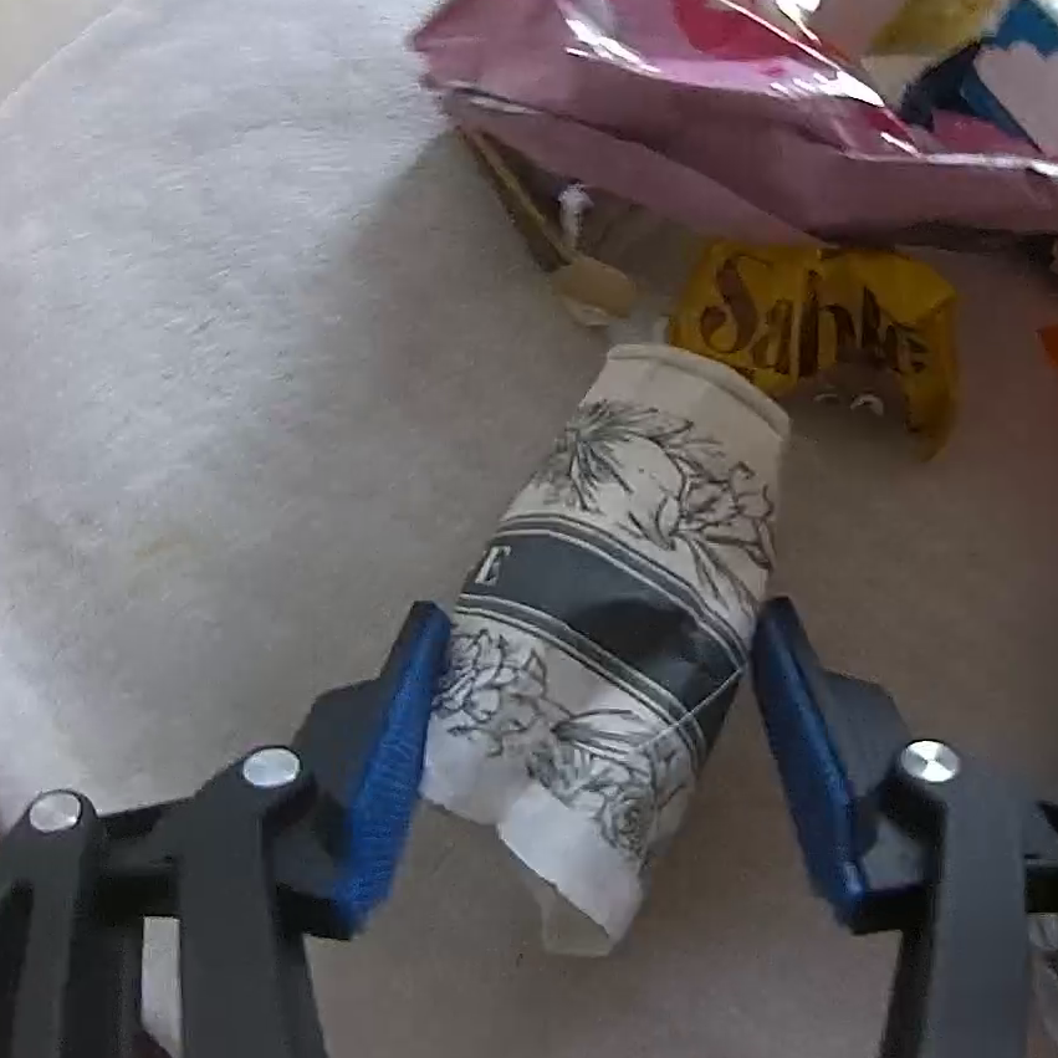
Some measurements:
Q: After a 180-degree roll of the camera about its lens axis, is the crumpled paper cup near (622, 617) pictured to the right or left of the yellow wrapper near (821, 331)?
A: right
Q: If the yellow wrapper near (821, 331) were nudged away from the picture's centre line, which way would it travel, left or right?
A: right
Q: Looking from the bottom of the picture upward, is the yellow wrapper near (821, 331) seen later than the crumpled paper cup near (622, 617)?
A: yes
